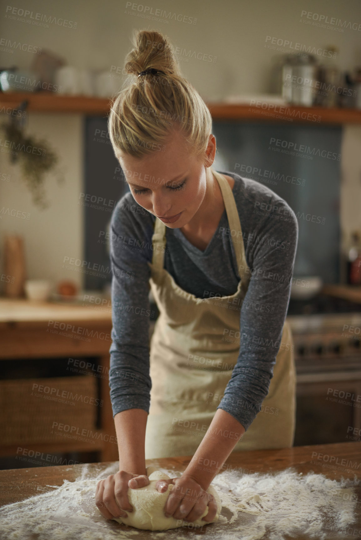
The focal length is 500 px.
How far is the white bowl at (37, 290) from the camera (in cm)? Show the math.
Opposite edges: (24, 290), (51, 290)
Actual span ≈ 13.3 cm
Span in the image = 51 − 24 = 27 px
Depth = focal length × actual span / span in the image = 500 × 13.3 / 27 = 246.3 cm
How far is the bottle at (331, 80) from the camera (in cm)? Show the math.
Opposite edges: (329, 45), (331, 107)
Actual span ≈ 33.6 cm
Span in the image = √((331 − 329)² + (107 − 45)²) = 62 px
Depth = focal length × actual span / span in the image = 500 × 33.6 / 62 = 271.0 cm
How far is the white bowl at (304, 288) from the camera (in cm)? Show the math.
Opposite edges: (291, 287), (322, 287)
Actual span ≈ 17.4 cm
Span in the image = 322 − 291 = 31 px
Depth = focal length × actual span / span in the image = 500 × 17.4 / 31 = 280.6 cm
